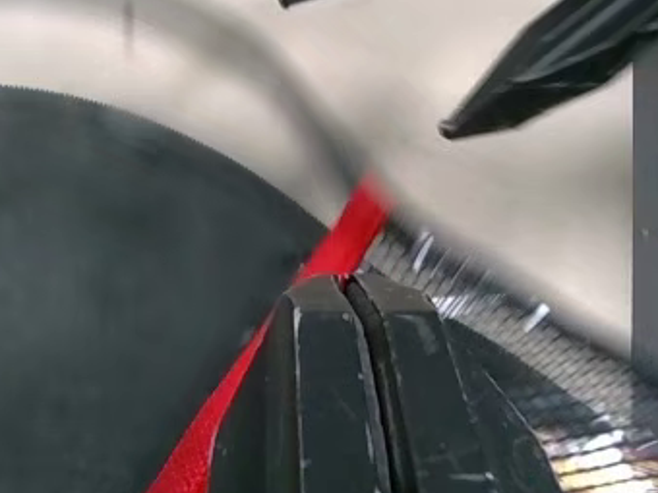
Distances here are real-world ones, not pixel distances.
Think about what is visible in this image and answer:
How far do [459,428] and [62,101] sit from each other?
198 millimetres

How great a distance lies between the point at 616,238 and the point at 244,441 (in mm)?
259

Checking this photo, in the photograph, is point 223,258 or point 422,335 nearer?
point 422,335

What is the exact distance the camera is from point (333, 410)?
0.066 metres

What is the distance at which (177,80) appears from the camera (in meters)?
0.291

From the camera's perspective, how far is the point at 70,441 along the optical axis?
14.9 centimetres

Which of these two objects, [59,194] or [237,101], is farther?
[237,101]

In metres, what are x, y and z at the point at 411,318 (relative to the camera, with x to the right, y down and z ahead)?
(0.008, 0.007, 0.080)

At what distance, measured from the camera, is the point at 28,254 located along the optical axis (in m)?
0.177

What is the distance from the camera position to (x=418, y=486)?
0.204 ft

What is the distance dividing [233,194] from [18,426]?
0.285ft

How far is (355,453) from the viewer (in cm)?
6.3

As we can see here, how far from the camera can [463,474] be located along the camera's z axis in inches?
2.50

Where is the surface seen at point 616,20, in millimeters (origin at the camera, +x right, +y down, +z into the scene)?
(61, -48, 165)

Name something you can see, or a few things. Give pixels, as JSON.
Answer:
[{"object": "mesh pocket", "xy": [593, 445]}]

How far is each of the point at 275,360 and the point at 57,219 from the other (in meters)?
0.132

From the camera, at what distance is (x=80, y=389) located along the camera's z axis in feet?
0.518

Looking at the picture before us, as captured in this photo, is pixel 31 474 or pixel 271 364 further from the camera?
pixel 31 474
